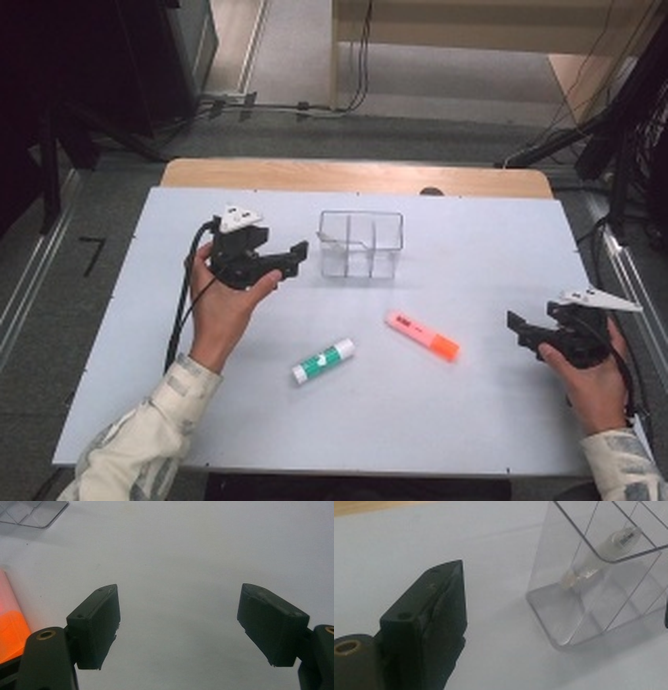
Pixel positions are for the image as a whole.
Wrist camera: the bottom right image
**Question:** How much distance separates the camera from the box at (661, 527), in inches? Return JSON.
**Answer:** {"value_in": 8.3}

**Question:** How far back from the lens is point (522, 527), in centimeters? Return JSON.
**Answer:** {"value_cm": 31.1}

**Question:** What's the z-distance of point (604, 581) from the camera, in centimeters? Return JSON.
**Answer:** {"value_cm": 16.6}

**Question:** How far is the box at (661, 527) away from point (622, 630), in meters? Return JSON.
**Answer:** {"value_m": 0.088}

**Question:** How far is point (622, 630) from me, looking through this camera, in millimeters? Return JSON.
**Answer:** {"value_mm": 248}

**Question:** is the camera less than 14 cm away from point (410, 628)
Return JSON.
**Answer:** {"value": true}

